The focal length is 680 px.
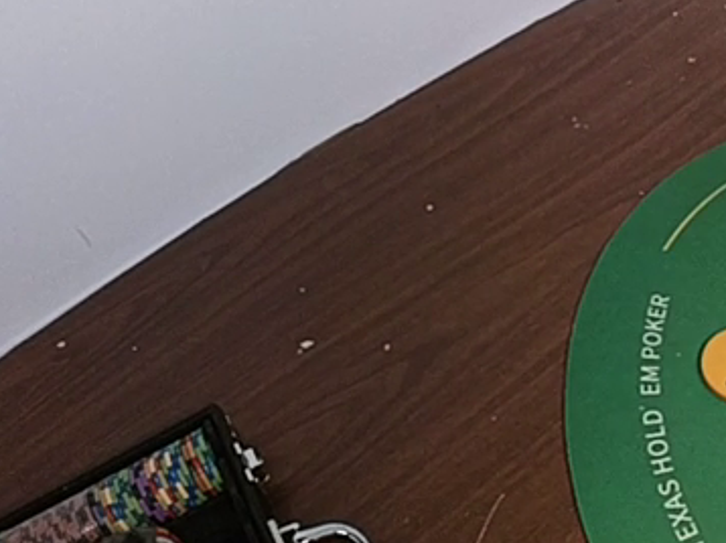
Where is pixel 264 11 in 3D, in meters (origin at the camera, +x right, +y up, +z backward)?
(-0.080, 0.201, -0.503)

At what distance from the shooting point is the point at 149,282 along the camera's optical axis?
1.728 feet

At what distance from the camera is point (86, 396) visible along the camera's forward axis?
466 mm

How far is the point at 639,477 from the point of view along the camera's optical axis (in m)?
0.32

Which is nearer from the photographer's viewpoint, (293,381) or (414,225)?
(293,381)

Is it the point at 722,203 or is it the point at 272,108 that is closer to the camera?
the point at 722,203

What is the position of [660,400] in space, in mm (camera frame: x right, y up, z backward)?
(162, -73, -347)

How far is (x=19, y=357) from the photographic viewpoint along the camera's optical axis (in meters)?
0.51

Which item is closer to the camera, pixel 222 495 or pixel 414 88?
pixel 222 495

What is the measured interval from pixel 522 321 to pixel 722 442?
14.3 centimetres

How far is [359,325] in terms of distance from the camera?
0.44 metres

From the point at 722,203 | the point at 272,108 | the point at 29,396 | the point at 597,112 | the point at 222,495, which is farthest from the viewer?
the point at 272,108

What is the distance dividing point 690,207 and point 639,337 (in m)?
0.11

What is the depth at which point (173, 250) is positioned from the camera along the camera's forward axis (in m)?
0.55

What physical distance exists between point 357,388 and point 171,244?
228 mm

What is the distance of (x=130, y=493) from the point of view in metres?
0.35

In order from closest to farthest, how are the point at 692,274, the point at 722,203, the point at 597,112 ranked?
1. the point at 692,274
2. the point at 722,203
3. the point at 597,112

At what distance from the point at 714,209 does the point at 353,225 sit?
0.852 feet

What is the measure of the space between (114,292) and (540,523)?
0.37 meters

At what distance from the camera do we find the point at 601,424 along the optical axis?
13.76 inches

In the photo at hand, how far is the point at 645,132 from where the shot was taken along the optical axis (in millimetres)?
489

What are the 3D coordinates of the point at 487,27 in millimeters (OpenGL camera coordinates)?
(118, 235, -618)

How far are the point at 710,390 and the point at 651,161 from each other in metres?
0.20
